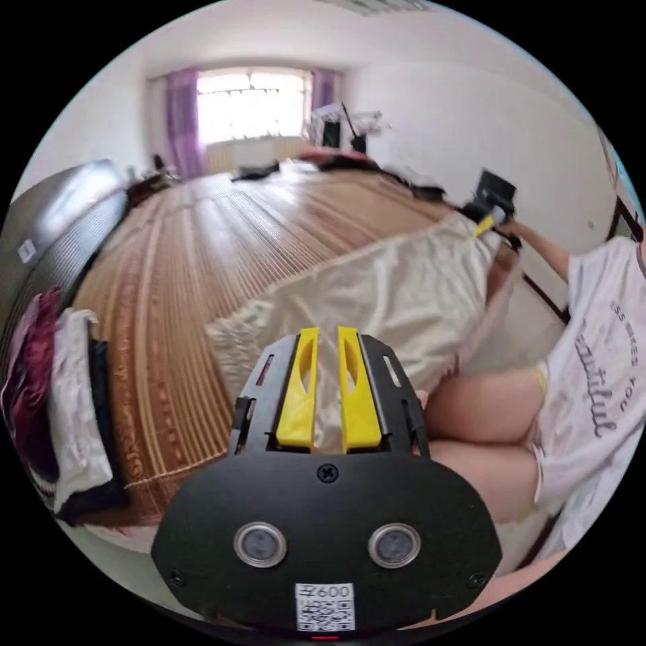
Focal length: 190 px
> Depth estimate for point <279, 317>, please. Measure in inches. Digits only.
13.6
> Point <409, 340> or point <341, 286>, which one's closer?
point <409, 340>
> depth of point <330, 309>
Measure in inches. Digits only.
15.0
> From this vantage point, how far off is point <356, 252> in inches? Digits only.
22.0
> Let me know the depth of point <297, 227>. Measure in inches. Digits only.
24.9
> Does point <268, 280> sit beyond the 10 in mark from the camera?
Yes.
